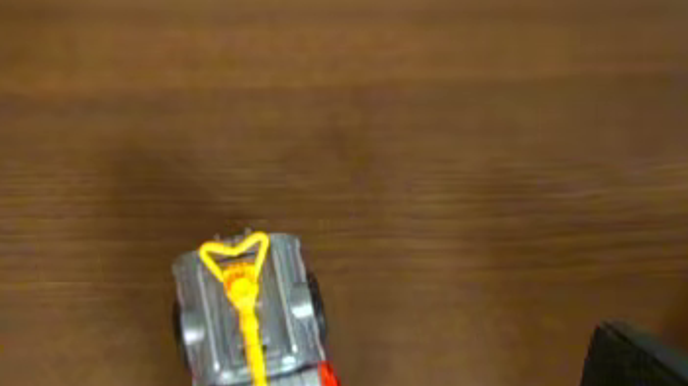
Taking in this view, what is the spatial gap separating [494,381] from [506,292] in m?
0.039

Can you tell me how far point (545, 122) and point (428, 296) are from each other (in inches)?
4.26

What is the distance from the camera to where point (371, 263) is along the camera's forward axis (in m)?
0.303

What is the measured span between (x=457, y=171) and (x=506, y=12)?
9.5 cm

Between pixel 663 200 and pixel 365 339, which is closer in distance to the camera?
pixel 365 339

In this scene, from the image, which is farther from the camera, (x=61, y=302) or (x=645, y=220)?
(x=645, y=220)

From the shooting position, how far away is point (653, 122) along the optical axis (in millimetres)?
335

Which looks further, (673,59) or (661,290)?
(673,59)

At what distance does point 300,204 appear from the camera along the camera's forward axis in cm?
30.6

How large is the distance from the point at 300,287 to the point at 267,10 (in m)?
0.160

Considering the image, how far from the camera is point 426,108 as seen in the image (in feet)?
1.065

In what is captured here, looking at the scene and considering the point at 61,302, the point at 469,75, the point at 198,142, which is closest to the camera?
the point at 61,302

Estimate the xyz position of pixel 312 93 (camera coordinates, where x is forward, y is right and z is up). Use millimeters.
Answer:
(320, -16, 51)

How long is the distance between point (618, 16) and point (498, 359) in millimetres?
194

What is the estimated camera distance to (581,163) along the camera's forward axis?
326 mm

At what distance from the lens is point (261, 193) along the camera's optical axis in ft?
1.000

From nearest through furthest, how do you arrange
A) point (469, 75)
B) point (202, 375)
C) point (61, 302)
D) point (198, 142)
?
point (202, 375) → point (61, 302) → point (198, 142) → point (469, 75)

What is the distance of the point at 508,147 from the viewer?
0.324m

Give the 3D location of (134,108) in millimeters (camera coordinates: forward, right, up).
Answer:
(308, -105, 42)

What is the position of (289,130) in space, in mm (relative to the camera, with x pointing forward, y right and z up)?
(314, -28, 31)

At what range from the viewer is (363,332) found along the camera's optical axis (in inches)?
11.61

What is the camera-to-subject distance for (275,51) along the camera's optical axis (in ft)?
1.061

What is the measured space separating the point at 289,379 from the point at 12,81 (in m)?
0.205
